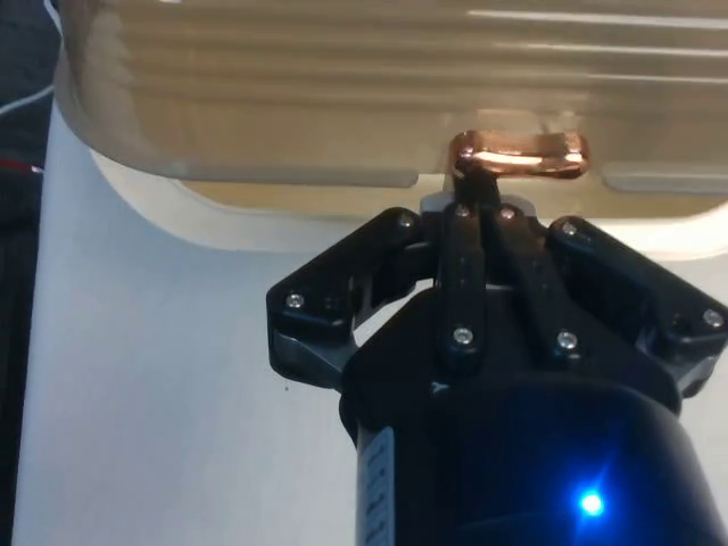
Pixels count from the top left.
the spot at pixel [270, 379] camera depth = 19.4 in.
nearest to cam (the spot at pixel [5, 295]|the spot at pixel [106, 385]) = The spot at pixel [106, 385].
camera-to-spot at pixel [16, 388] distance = 43.4 in.
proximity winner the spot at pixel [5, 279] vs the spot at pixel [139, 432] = The spot at pixel [139, 432].
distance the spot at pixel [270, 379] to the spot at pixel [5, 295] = 35.7 in.
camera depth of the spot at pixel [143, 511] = 20.2 in.
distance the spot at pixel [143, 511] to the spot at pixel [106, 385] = 3.9 in.
